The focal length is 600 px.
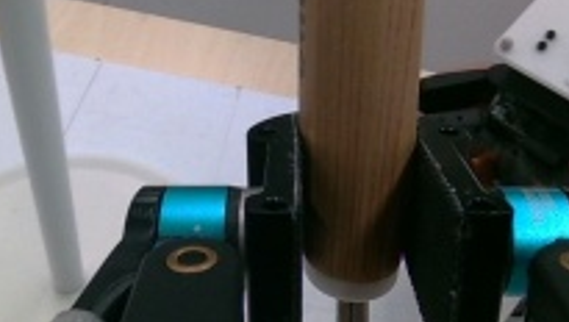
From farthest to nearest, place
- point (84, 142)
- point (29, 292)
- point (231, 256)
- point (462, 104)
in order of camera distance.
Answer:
1. point (84, 142)
2. point (29, 292)
3. point (462, 104)
4. point (231, 256)

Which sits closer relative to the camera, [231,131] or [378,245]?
[378,245]

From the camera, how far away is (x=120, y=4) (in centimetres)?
151.7

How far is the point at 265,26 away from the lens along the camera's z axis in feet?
5.13

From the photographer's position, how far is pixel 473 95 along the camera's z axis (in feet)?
1.13

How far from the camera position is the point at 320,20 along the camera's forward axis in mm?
89

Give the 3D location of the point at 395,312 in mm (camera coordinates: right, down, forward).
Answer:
(77, 105, 421)

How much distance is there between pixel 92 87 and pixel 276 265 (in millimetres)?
465

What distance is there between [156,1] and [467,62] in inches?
33.23

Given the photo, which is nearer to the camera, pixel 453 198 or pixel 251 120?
pixel 453 198

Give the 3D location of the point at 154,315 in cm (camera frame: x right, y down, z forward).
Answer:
(-1.3, 1.6, 6.2)

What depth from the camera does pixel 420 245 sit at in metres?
0.09

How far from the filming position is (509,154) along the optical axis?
31.6 cm

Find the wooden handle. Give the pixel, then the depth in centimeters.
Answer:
(367, 43), 8.8 centimeters

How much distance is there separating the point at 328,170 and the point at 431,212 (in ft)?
0.06

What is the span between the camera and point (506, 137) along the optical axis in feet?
1.04

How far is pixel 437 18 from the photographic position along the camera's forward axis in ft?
5.68

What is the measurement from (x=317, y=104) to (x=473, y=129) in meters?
0.25
